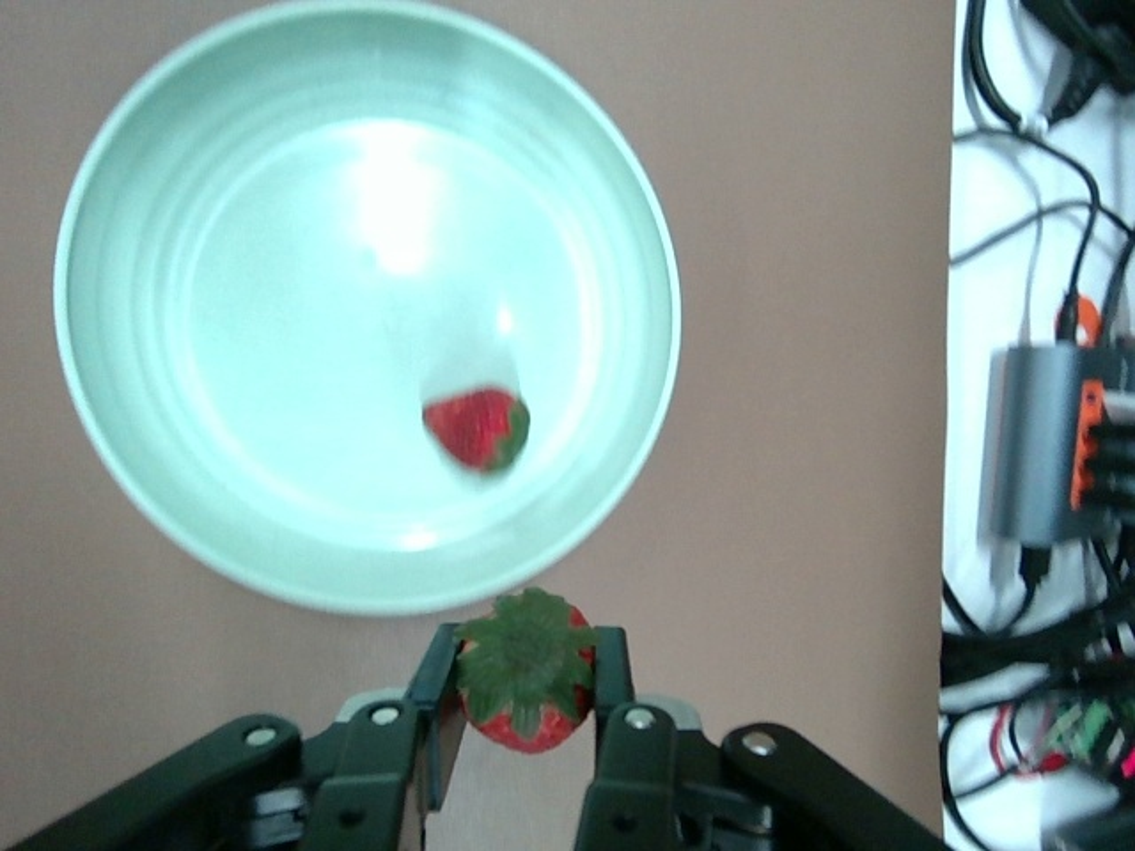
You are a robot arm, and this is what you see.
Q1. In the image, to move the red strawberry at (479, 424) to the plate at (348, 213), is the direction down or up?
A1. up

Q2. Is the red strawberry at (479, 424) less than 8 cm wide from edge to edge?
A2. yes

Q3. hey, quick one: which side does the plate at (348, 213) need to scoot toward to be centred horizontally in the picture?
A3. right

